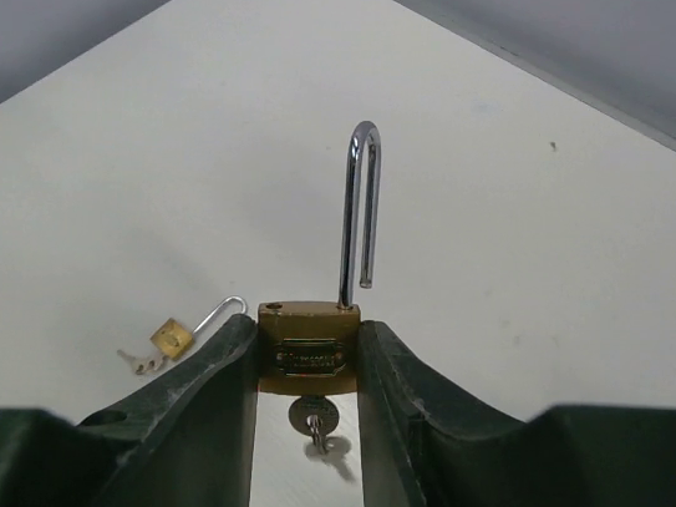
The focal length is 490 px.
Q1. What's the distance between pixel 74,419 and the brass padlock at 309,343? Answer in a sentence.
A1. The vector from pixel 74,419 to the brass padlock at 309,343 has a length of 13.6 in.

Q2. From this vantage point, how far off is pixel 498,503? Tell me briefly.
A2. The depth at pixel 498,503 is 1.9 in.

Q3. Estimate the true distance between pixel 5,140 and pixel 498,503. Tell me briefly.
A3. The estimated distance from pixel 498,503 to pixel 5,140 is 26.4 in.

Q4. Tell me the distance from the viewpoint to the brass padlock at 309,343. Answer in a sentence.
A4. The brass padlock at 309,343 lies at roughly 5.5 in from the camera.

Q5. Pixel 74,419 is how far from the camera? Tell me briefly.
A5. The distance from the camera to pixel 74,419 is 15.3 in.

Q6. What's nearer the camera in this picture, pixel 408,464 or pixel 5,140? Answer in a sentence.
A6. Of pixel 408,464 and pixel 5,140, nearest the camera position is pixel 408,464.

